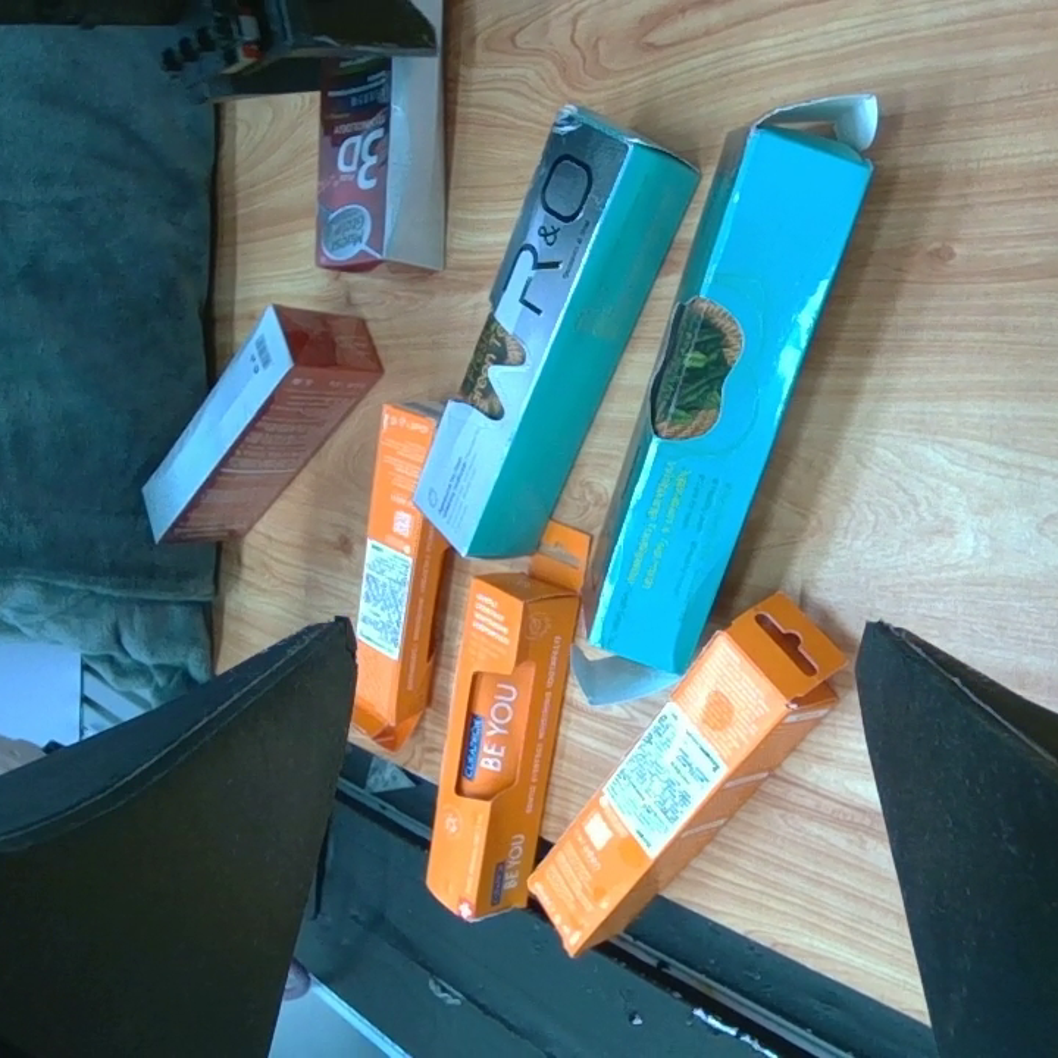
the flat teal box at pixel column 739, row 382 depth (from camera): 32 centimeters
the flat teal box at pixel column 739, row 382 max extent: 20 centimeters
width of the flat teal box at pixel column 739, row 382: 5 centimeters
